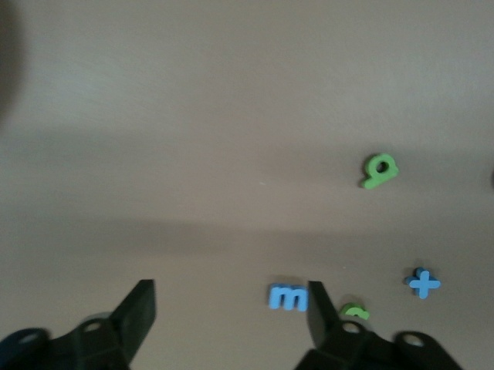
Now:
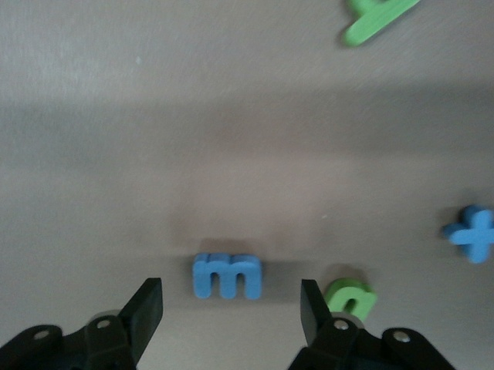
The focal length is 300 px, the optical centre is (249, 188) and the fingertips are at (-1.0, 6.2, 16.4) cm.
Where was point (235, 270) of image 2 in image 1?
[294, 294]
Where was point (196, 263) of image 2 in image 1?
[273, 288]
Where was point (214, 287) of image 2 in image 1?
[281, 302]
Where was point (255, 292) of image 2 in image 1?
[303, 307]
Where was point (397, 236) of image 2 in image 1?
[381, 281]
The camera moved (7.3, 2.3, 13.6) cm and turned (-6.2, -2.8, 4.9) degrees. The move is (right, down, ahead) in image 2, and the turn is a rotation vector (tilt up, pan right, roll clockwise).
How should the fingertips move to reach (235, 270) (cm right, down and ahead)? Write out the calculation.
Match in image 1: (294, 294)
Lens distortion: small
With the camera's turn undone = (294, 294) rotated by (6.2, 2.8, -4.9) degrees = (315, 255)
Shift in x = 315 - 235 = 80 px
Pixels from centre = 315 - 249 = 66 px
Depth = (focal length * move right - pixels from centre * move ahead) / shift = (300 * 7.3 - 66 * 13.6) / 80 = (2190 - 897.6) / 80 = 1292.4 / 80 = 16.2 cm
Right of the camera = (x - centre x) * depth / focal length = (235 - 249) * 16.2 / 300 = -0.8 cm
Down from the camera = (y - centre y) * depth / focal length = (270 - 188) * 16.2 / 300 = 4.4 cm
Offset = (right, down, depth) - fingertips = (-0.8, 4.4, 16.2) - (-1.0, 6.2, 16.4) = (0.2, -1.8, -0.2) cm
Between the fingers? maybe
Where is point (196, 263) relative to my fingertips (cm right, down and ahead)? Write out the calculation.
Match in image 1: (273, 288)
Lens distortion: small
With the camera's turn undone = (273, 288) rotated by (6.2, 2.8, -4.9) degrees = (294, 251)
Shift in x = 294 - 196 = 98 px
Pixels from centre = 294 - 249 = 45 px
Depth = (focal length * move right - pixels from centre * move ahead) / shift = (300 * 7.3 - 45 * 13.6) / 98 = (2190 - 612) / 98 = 1578 / 98 = 16.1 cm
Right of the camera = (x - centre x) * depth / focal length = (196 - 249) * 16.1 / 300 = -2.8 cm
Down from the camera = (y - centre y) * depth / focal length = (263 - 188) * 16.1 / 300 = 4.0 cm
Offset = (right, down, depth) - fingertips = (-2.8, 4.0, 16.1) - (-1.0, 6.2, 16.4) = (-1.8, -2.2, -0.3) cm
Between the fingers? no
